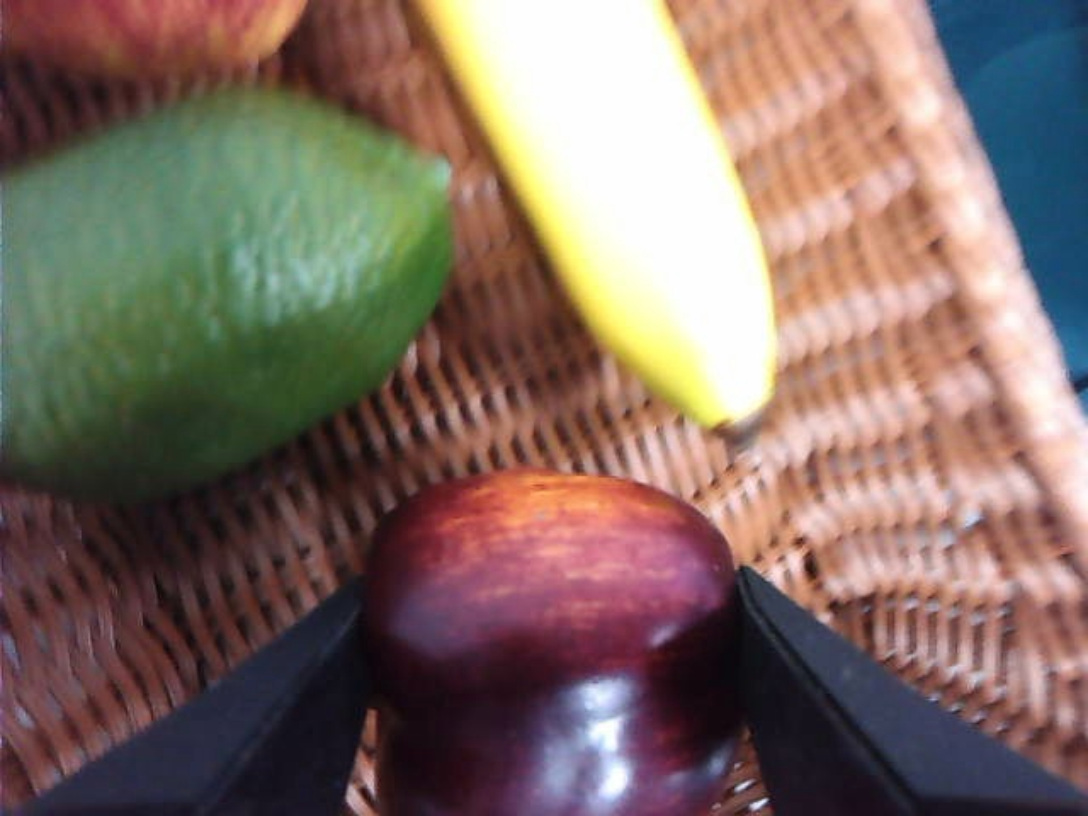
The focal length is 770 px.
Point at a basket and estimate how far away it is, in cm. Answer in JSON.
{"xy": [908, 493], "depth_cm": 15.5}
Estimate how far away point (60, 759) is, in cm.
12.3
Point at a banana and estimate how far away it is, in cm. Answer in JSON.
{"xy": [583, 94], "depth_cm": 13.0}
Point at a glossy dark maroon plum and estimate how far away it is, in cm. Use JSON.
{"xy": [553, 612], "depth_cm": 9.6}
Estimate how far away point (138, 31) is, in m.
0.111
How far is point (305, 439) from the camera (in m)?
0.156
